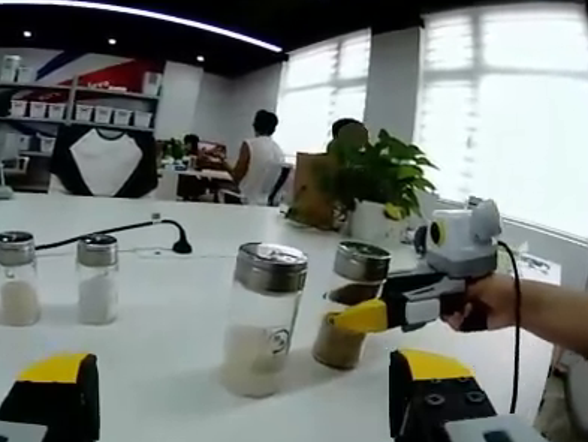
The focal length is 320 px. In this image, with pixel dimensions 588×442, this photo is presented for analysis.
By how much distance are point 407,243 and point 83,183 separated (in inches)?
48.64

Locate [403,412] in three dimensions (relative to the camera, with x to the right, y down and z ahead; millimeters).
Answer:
(37, 60, 82)

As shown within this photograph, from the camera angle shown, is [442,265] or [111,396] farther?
[442,265]

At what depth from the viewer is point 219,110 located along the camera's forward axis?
17.367ft

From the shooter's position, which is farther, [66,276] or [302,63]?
[302,63]

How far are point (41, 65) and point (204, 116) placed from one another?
10.120 ft

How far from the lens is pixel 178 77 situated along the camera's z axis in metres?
4.64

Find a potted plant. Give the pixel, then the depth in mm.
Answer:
(371, 177), 955 mm

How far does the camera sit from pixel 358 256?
0.912ft

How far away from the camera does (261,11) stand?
10.835ft

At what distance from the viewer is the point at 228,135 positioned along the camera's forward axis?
5452mm

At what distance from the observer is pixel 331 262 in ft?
2.21

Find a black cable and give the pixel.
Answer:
[57, 243]

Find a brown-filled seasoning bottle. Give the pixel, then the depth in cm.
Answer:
[338,345], 29.1 cm

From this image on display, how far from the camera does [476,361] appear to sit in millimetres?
327

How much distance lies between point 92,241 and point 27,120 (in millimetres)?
5030

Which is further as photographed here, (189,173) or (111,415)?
(189,173)

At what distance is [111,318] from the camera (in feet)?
0.90

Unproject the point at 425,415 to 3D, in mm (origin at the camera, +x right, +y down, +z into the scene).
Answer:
(39, 53, 70)

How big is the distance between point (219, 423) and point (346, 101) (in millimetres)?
3531
